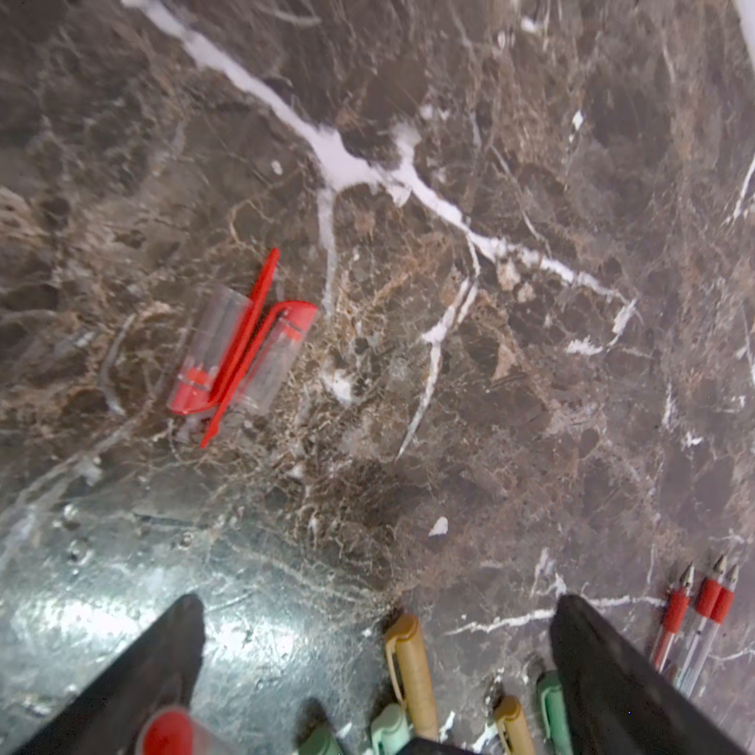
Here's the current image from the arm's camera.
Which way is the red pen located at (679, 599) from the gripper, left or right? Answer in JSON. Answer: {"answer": "right"}
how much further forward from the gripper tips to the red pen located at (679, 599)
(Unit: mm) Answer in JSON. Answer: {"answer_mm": 155}
